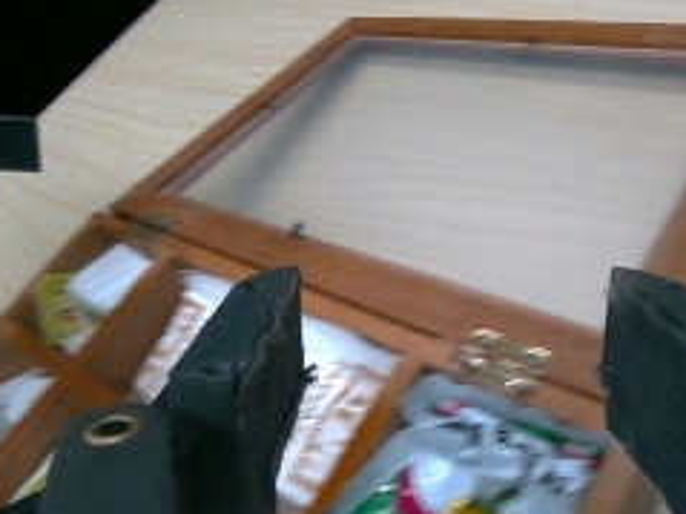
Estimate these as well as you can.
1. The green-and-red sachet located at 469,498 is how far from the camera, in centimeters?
15
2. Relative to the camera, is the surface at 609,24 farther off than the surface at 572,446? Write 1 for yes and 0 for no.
1
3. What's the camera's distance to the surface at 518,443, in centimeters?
15
